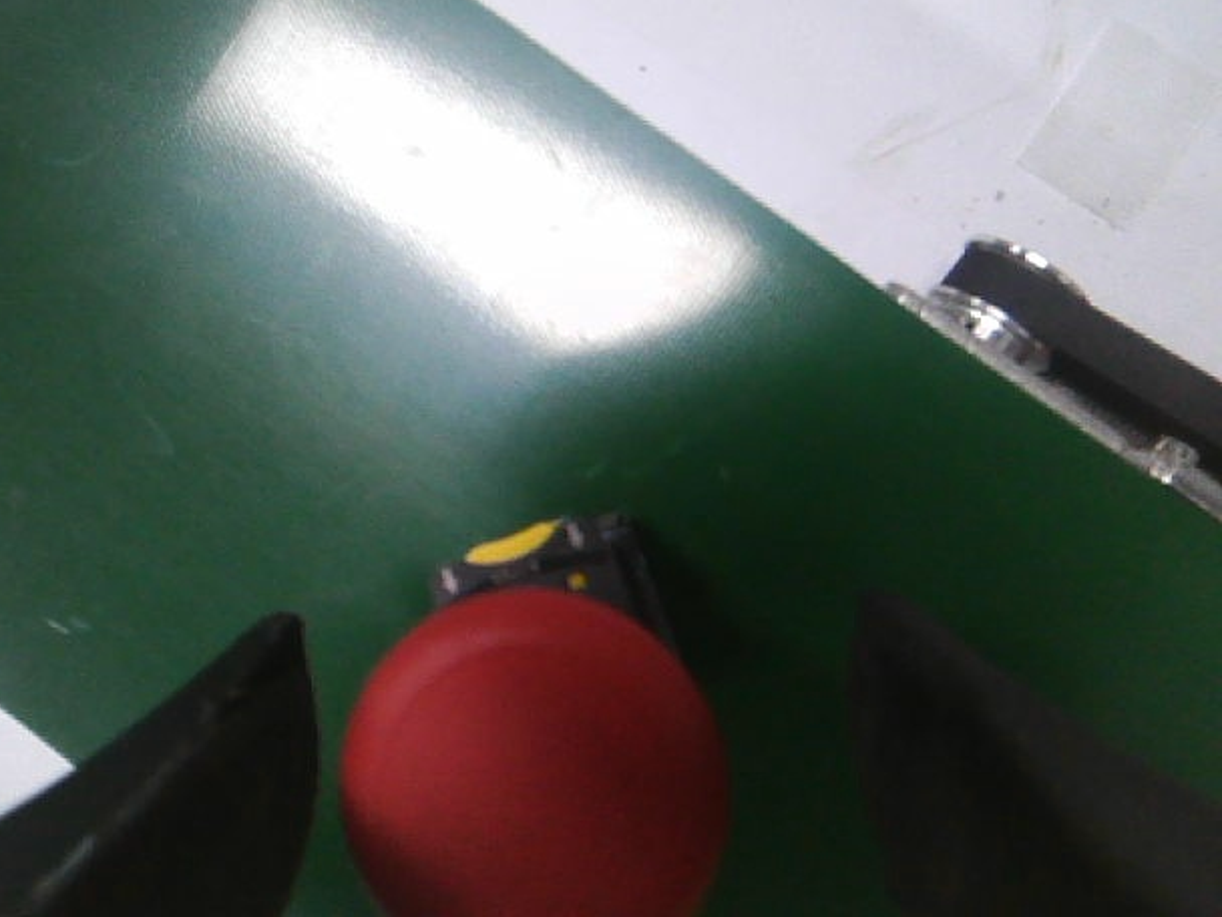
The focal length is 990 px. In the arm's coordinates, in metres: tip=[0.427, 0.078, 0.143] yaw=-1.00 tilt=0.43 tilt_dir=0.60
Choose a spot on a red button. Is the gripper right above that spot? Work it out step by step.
Red button: at (537, 767)
Spot straight below the gripper: (597, 683)
Error right in the image ≈ -0.006 m
Error up in the image ≈ -0.006 m
Image right, in the arm's axes = (cos(yaw), sin(yaw)) = (cos(-1.00), sin(-1.00)) = (0.540, -0.841)
Image up, in the arm's axes = (-sin(yaw), cos(yaw)) = (0.841, 0.540)
Move = error right · image right + error up · image up = -0.006 · (0.540, -0.841) + (-0.006) · (0.841, 0.540) = (-0.008, 0.002) m
New position = tip + move = (0.427, 0.078) + (-0.008, 0.002) = (0.419, 0.080) m
Distance to move = √((-0.008)² + 0.002²) = 0.008 m
Lined up (within 0.02 m)? 0.008 < 0.02, so yes
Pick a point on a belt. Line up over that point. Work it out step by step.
Belt: at (240, 314)
Spot straight below the gripper: (597, 683)
Error right in the image ≈ -0.060 m
Error up in the image ≈ 0.053 m
Image right, in the arm's axes = (cos(yaw), sin(yaw)) = (cos(-1.00), sin(-1.00)) = (0.540, -0.841)
Image up, in the arm's axes = (-sin(yaw), cos(yaw)) = (0.841, 0.540)
Move = error right · image right + error up · image up = -0.060 · (0.540, -0.841) + 0.053 · (0.841, 0.540) = (0.012, 0.079) m
New position = tip + move = (0.427, 0.078) + (0.012, 0.079) = (0.439, 0.157) m
Distance to move = √(0.012² + 0.079²) = 0.080 m
Lined up before moving (within 0.02 m)? 0.080 ≥ 0.02, so no
